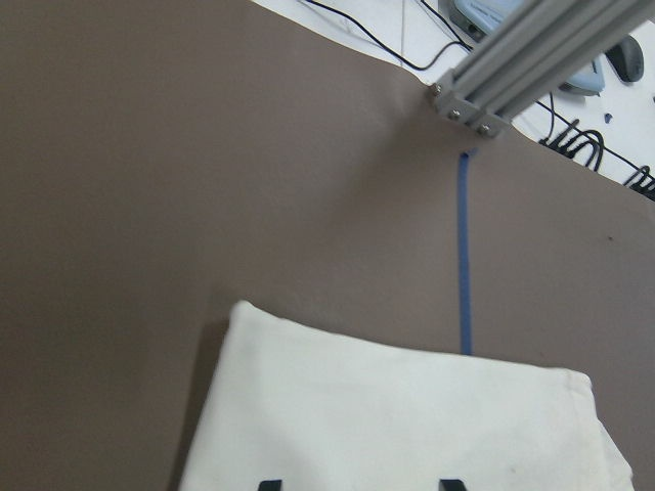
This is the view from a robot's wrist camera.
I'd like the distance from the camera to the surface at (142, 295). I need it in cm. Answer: 23.7 centimetres
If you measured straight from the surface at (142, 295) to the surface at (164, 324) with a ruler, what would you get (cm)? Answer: 1.8 centimetres
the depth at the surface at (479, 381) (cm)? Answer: 31.6 centimetres
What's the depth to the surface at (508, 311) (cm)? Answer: 35.5 centimetres
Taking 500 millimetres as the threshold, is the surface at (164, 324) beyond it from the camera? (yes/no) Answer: no
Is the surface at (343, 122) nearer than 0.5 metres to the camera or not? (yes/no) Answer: yes
